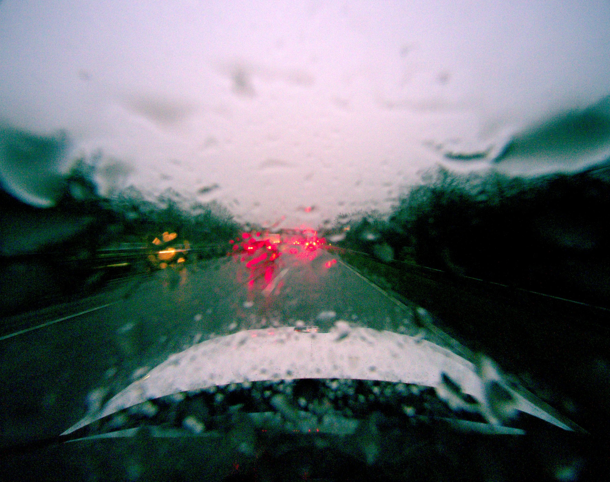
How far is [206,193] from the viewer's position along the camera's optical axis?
2214 cm

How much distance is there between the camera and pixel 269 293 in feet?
23.4

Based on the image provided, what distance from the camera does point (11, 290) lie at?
7068mm

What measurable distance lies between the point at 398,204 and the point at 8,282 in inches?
988

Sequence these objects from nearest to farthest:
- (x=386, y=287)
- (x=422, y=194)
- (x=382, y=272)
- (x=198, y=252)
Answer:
(x=386, y=287) < (x=382, y=272) < (x=198, y=252) < (x=422, y=194)

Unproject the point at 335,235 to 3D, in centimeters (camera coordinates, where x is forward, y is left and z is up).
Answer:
(2203, -258, 39)

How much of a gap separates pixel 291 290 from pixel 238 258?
30.0 ft

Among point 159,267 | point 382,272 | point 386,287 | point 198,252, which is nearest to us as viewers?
point 386,287

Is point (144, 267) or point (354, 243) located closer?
point (144, 267)

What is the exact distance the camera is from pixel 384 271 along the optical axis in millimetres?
10614

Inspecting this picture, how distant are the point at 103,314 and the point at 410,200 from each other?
29.9 metres

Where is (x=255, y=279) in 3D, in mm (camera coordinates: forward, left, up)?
(15033, 3513, -2608)

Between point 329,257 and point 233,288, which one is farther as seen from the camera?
point 329,257

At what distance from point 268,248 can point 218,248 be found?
9.86m

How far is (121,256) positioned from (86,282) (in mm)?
4129

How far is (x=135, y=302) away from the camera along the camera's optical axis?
5.71 meters

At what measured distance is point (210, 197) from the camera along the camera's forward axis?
73.0 ft

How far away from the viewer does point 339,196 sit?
21.6 meters

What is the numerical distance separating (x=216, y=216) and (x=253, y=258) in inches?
395

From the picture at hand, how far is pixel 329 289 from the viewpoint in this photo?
23.6 ft

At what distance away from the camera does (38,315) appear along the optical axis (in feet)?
16.3

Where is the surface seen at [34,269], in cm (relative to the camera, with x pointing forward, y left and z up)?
(809, 973, -104)
